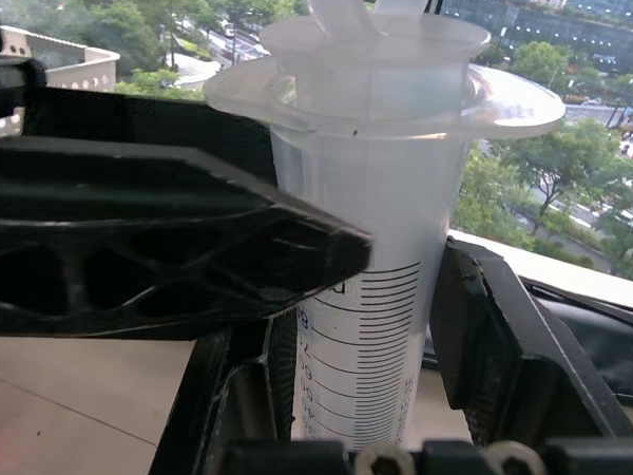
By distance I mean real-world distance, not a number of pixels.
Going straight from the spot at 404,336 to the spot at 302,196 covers 37 mm.
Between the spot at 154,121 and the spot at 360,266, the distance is 62 mm.
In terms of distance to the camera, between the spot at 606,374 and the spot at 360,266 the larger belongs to the spot at 606,374.
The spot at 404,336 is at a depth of 86 mm.
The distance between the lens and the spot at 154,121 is 94 mm.
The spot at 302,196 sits 70 mm from the camera.
